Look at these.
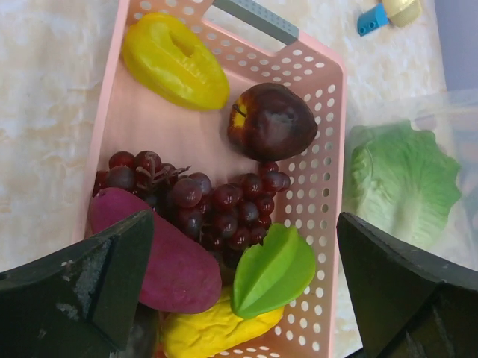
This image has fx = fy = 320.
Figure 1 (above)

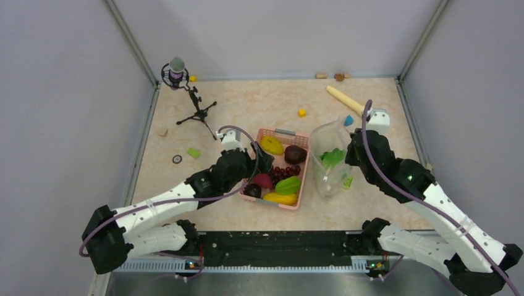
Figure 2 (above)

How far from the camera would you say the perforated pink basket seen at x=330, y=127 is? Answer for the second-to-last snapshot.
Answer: 30.9 cm
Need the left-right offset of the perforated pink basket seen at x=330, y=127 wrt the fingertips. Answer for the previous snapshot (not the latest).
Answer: 8.4 cm right
